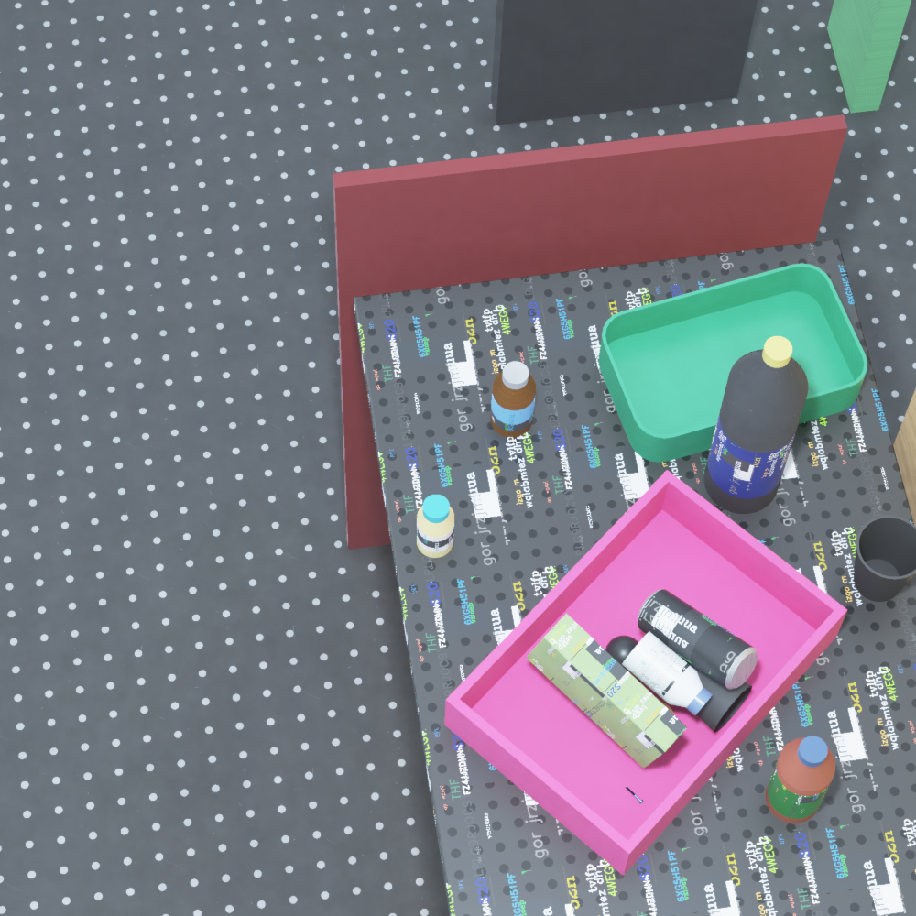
Along the camera's viewing axis, the can at (697, 638) is 2.64 meters out.
Judging by eye, the bottle at (667, 674) is 2.64 meters from the camera.
Measured from the camera, the closer of pixel (405, 717) and the bin at (700, 345) is the bin at (700, 345).
